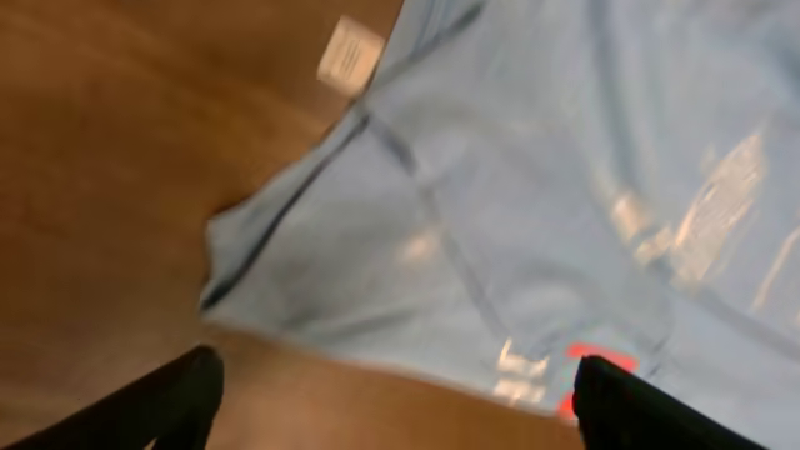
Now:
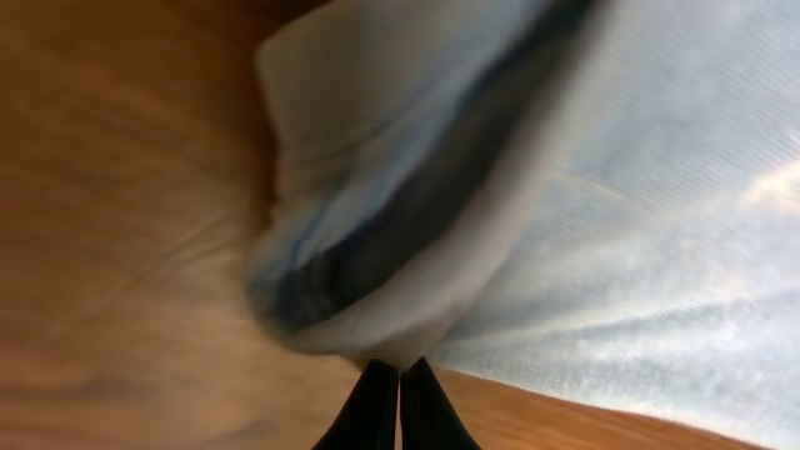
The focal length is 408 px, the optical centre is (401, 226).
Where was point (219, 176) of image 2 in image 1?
[161, 298]
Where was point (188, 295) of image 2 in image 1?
[142, 353]
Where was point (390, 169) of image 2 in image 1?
[233, 289]
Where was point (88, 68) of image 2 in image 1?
[113, 263]
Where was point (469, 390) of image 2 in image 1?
[285, 392]
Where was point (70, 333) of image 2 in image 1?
[80, 378]
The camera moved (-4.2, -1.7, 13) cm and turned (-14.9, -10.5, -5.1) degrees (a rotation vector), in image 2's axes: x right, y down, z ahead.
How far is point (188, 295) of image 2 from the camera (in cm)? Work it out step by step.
Match in image 1: (142, 353)
Lens distortion: small
With the camera's turn undone = (142, 353) rotated by (14.9, 10.5, 5.1) degrees = (240, 220)
Parallax in y = 220 − 295 = -75 px
Pixels from centre = 220 − 226 = -6 px
Depth = (focal length × move down − pixels from centre × move ahead) ÷ parallax = (408 × (-1.7) − (-6) × 13) ÷ (-75) = (-693.6 − (-78)) ÷ (-75) = -615.6 ÷ (-75) = 8.2 cm
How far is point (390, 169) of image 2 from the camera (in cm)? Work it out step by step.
Match in image 1: (233, 289)
Lens distortion: small
With the camera's turn undone = (233, 289) rotated by (14.9, 10.5, 5.1) degrees = (316, 170)
Parallax in x = 316 − 390 = -74 px
Pixels from centre = 316 − 401 = -85 px
Depth = (focal length × move right − pixels from centre × move ahead) ÷ parallax = (408 × (-4.2) − (-85) × 13) ÷ (-74) = (-1713.6 − (-1105)) ÷ (-74) = -608.6 ÷ (-74) = 8.2 cm
